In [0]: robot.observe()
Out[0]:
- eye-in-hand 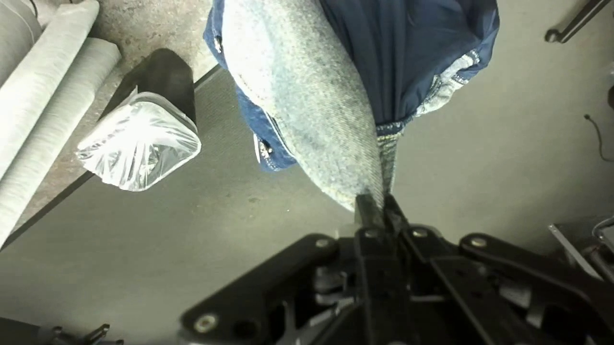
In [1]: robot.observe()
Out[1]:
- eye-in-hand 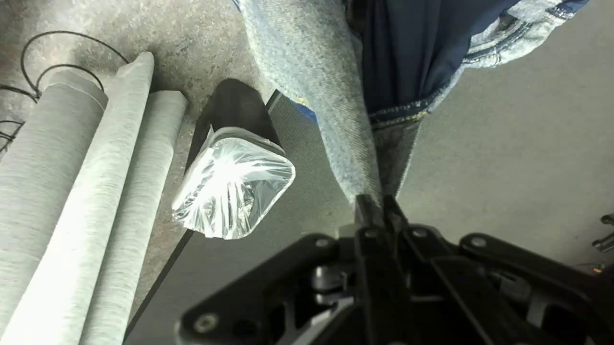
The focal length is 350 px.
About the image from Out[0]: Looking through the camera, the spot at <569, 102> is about 2.1 m away.
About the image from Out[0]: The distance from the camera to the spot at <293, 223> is 2.5 m.
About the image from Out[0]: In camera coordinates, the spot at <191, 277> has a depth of 2.8 m.
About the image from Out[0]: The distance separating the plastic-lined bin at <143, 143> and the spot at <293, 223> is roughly 1.4 m.
